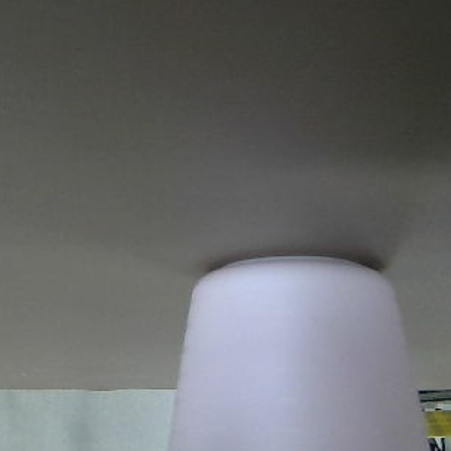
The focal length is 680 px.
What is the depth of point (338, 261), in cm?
17.9
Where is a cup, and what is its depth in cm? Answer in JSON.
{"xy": [289, 387], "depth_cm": 15.9}
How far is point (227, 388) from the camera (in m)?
0.163
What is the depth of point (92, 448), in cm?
130.0
